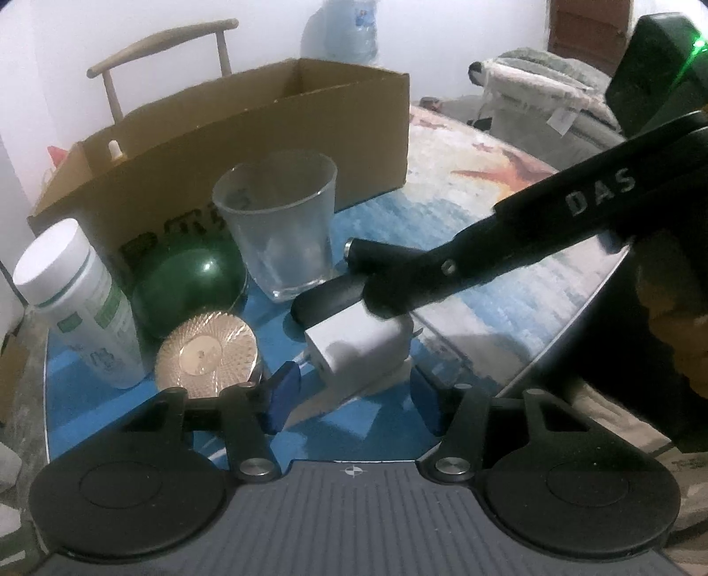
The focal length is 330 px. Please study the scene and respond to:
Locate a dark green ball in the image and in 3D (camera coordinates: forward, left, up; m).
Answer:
(190, 283), at (0.174, 0.096, 0.006)

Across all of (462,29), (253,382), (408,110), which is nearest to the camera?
(253,382)

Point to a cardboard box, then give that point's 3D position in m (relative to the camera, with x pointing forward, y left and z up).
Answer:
(248, 146), at (0.196, 0.072, 0.097)

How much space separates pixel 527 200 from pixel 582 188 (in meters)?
0.016

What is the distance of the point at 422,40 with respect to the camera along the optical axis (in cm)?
154.5

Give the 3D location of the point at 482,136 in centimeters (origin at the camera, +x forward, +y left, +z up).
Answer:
(40.6, -17.6, 22.1)

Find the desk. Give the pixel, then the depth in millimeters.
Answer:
(509,283), 222 millimeters

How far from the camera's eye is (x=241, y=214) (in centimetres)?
16.0

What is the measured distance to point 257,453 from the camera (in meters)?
0.064

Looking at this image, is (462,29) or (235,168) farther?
(462,29)

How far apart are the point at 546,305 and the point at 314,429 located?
17.5 centimetres

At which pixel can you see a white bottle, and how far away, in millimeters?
(84,305), 128 millimeters

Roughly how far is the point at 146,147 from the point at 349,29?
4.727 feet

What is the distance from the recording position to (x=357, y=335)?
5.89 inches

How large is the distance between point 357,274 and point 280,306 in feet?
0.181

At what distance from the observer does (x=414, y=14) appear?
55.02 inches

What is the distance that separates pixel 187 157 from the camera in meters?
0.175

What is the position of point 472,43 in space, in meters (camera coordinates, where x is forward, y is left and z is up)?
(1.699, -0.793, 1.726)

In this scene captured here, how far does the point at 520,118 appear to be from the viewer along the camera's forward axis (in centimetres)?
61.4

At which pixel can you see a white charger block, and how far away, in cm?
(359, 350), 14.8 cm

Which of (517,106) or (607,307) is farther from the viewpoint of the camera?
(517,106)

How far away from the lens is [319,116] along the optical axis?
210 mm

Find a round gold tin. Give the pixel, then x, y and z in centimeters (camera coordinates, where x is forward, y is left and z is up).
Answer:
(208, 355), at (14.3, 7.0, -2.9)
